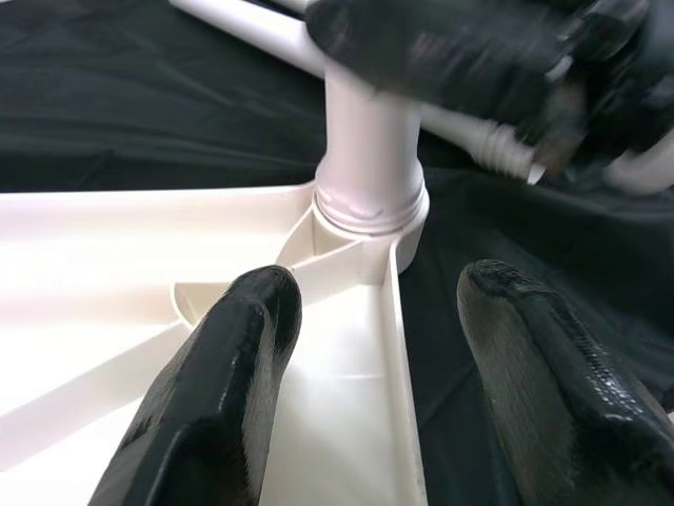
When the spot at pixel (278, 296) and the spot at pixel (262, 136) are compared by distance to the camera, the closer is the spot at pixel (278, 296).
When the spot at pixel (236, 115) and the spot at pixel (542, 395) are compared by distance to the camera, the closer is the spot at pixel (542, 395).
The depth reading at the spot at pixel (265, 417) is 7.1 cm.
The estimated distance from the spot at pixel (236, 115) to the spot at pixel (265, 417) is 28.4 cm.
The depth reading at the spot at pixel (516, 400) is 7.1 cm.
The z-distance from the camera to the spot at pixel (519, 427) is 7.0 cm.
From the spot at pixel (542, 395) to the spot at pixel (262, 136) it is 26.8 cm.
